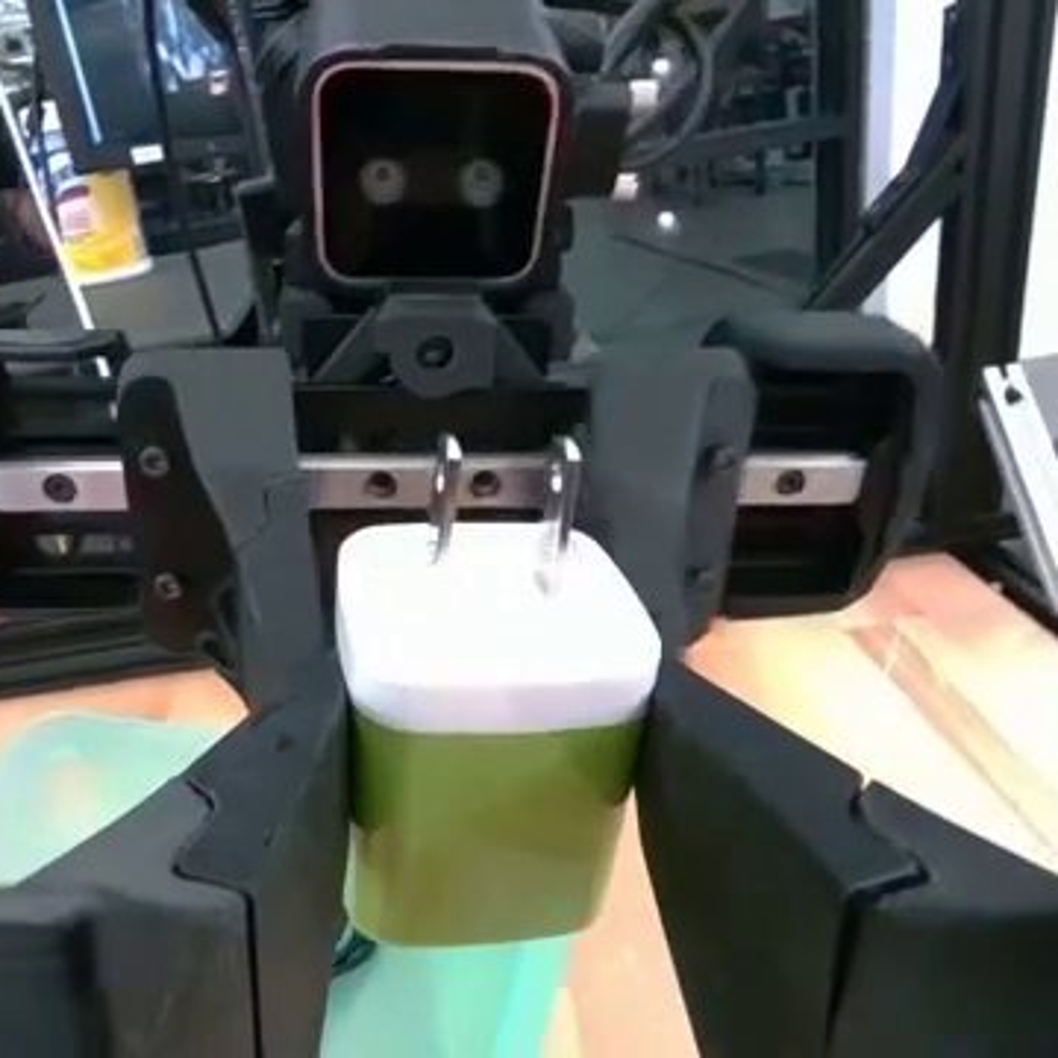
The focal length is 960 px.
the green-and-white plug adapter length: 1.9 in
